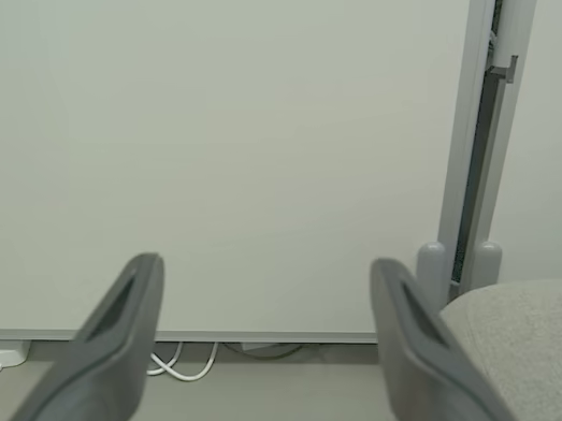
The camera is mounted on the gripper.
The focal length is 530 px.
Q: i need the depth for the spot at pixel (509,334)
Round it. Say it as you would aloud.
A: Thirty-nine centimetres
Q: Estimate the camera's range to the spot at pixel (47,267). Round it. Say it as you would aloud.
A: Seventy-nine centimetres
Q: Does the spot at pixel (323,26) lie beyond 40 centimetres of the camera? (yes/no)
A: Yes
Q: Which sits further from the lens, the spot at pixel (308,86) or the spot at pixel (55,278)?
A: The spot at pixel (55,278)
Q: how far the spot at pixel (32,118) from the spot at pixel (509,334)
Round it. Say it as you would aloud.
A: Sixty-three centimetres
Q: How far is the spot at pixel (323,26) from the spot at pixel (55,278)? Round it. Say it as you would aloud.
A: Fifty-four centimetres
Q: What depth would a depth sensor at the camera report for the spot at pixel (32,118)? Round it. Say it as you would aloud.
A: Seventy centimetres
